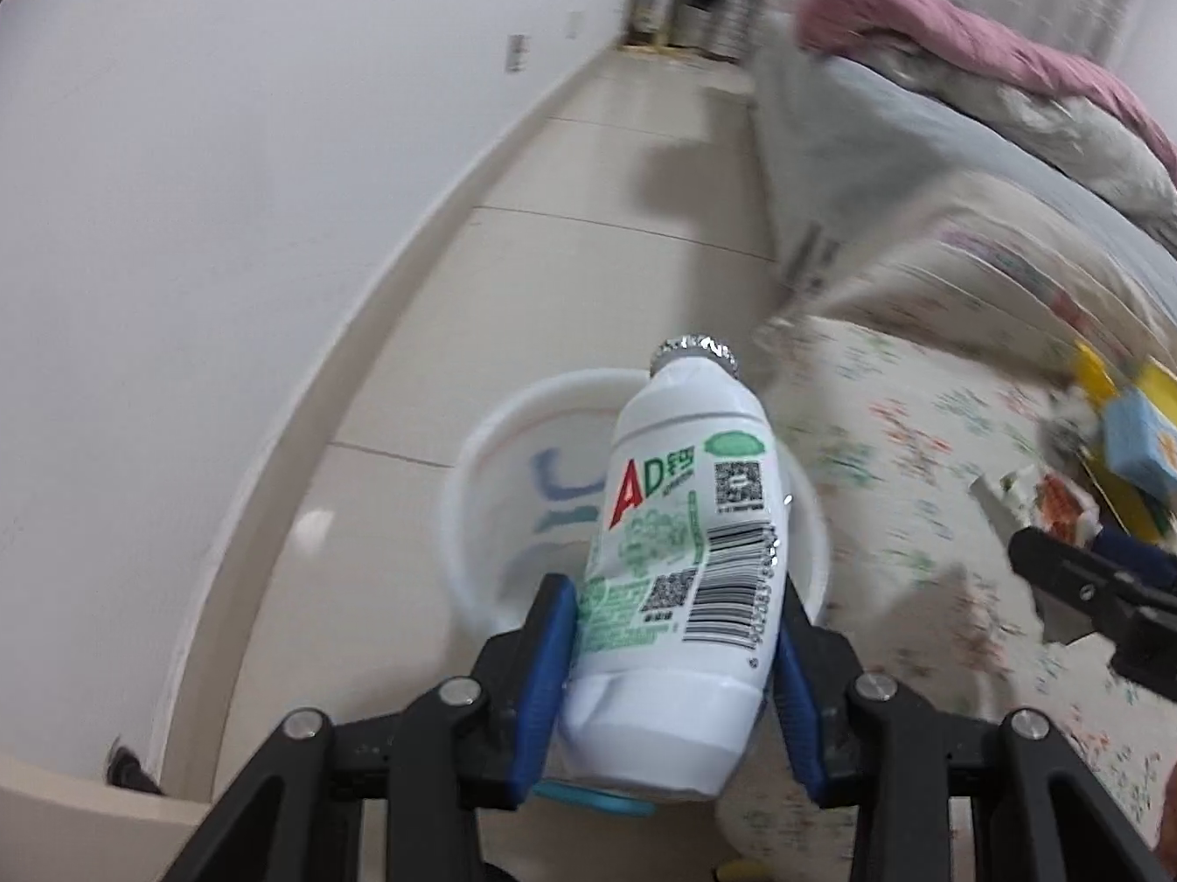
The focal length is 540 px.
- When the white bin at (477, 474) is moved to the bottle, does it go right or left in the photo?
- right
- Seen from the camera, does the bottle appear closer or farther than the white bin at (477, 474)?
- closer
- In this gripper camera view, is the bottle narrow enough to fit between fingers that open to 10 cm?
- yes
